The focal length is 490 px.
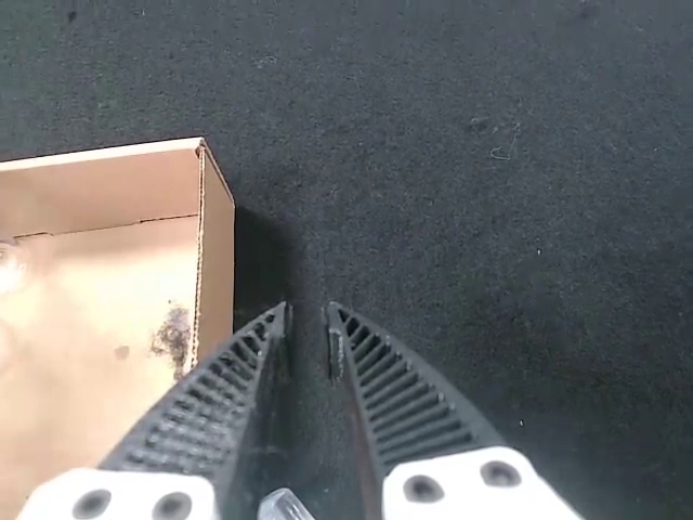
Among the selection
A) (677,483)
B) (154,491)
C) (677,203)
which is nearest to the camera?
(154,491)

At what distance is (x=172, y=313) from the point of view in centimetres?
23.4

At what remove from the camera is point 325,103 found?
0.286m

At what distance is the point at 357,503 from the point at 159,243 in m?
0.156

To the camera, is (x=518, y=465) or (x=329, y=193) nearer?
(x=518, y=465)

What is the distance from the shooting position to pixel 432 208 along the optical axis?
0.802 feet

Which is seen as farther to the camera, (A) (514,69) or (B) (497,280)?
(A) (514,69)

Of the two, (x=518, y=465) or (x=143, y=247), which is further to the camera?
(x=143, y=247)

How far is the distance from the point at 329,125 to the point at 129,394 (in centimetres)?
17.2

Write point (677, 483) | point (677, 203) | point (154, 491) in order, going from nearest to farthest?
point (154, 491) < point (677, 483) < point (677, 203)

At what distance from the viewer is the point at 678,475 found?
0.180m

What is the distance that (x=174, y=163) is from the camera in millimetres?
217

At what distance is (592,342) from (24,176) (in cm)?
25.5

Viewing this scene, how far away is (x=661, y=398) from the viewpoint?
193mm

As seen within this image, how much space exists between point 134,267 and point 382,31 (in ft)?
0.671

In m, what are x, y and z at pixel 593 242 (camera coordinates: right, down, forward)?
(0.116, -0.007, 0.226)

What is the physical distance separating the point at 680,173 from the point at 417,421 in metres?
0.222

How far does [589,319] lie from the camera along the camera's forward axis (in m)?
0.210

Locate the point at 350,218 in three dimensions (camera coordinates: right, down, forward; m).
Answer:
(0.005, -0.019, 0.247)

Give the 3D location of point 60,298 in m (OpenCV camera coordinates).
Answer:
(-0.140, 0.021, 0.247)

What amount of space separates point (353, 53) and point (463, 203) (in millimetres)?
126

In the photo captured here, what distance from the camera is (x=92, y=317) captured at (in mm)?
239

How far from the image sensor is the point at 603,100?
0.264 meters
